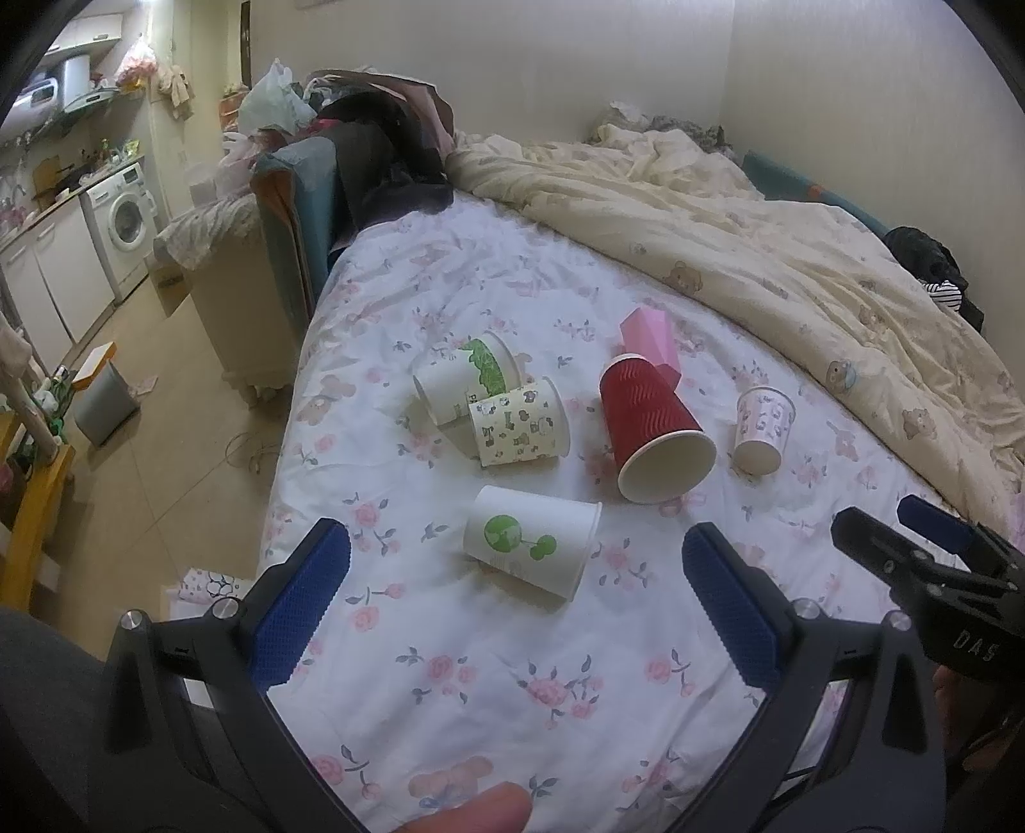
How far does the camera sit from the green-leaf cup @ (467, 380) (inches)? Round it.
13 inches
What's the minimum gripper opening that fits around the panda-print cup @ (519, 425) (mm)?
73 millimeters
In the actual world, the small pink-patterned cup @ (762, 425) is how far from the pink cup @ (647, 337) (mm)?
162 millimeters
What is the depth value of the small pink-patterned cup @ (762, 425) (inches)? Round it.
13 inches
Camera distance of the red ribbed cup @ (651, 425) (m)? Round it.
0.29 meters
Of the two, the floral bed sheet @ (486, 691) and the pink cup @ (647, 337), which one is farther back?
the pink cup
